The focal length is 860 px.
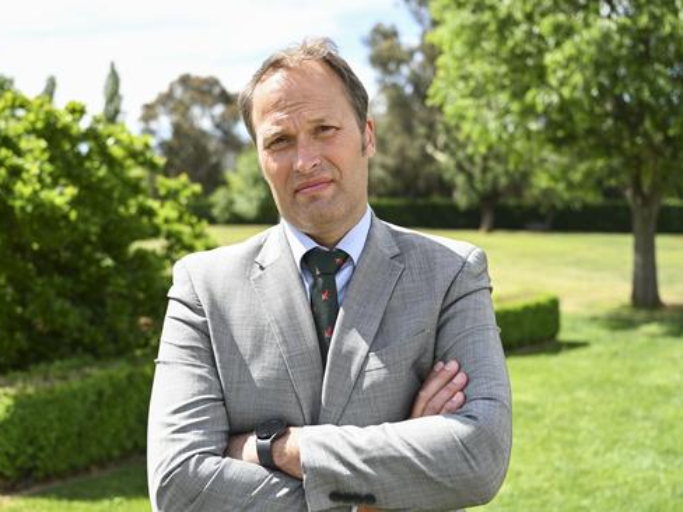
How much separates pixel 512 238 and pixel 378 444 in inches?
1861

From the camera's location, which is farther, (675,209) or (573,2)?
(675,209)

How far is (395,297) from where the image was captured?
2.72m

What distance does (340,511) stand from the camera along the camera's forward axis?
2522 mm

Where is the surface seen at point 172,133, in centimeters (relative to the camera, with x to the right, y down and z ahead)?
(-1433, -1041, 7324)

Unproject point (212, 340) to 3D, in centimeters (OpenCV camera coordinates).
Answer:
(-41, 27, 272)

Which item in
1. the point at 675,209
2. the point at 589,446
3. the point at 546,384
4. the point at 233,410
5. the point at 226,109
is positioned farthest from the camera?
the point at 226,109

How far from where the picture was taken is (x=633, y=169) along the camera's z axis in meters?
19.7

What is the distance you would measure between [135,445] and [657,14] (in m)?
12.6

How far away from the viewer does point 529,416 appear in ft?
34.3

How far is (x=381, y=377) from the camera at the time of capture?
8.63 feet

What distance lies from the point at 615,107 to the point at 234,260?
16956 mm

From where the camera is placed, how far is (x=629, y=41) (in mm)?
16174

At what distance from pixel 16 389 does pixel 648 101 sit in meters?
13.4

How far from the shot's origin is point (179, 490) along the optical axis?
2.66 m

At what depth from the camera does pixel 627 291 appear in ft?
80.8

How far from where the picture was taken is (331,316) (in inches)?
107

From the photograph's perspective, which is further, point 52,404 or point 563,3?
point 563,3

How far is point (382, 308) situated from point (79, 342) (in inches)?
279

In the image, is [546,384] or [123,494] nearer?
[123,494]

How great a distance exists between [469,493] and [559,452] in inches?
263

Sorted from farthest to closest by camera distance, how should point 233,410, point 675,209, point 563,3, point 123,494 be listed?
1. point 675,209
2. point 563,3
3. point 123,494
4. point 233,410

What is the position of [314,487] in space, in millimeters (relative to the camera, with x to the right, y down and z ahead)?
(-79, 669, 2497)
